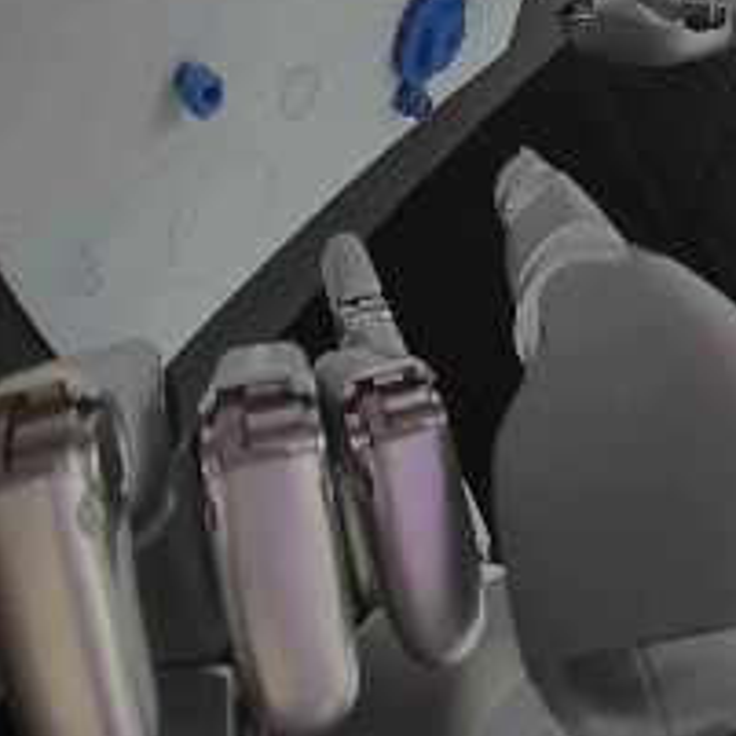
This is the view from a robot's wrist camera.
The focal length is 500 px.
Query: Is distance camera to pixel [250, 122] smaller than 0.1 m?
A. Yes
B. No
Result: B
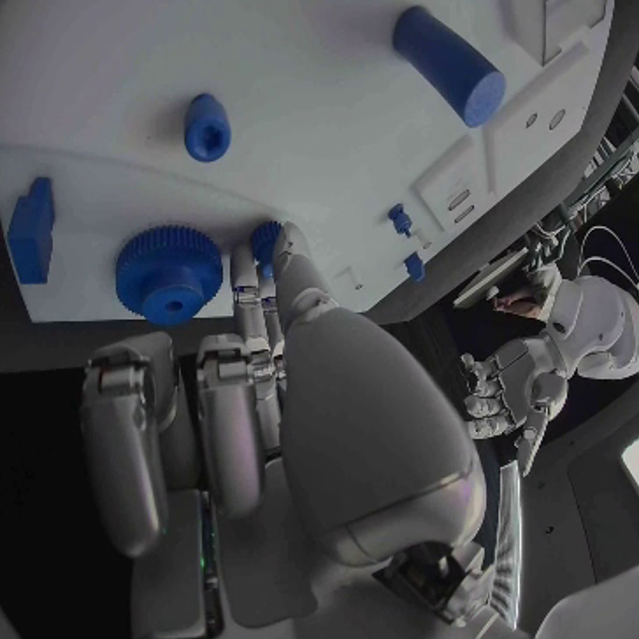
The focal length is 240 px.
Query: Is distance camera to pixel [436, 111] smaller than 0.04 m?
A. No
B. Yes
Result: A
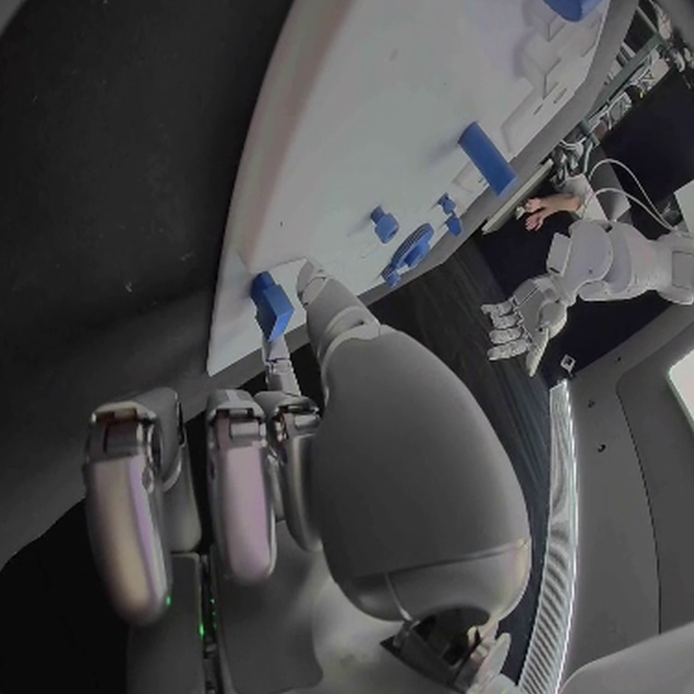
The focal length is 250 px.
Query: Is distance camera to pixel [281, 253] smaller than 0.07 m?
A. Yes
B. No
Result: B
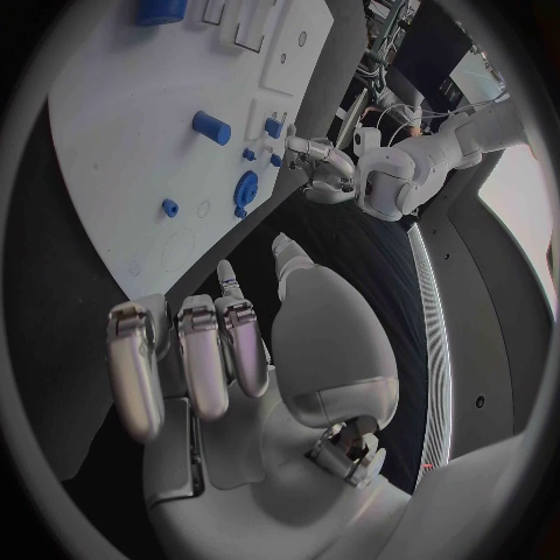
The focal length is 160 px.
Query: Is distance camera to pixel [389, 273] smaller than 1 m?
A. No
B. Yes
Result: A
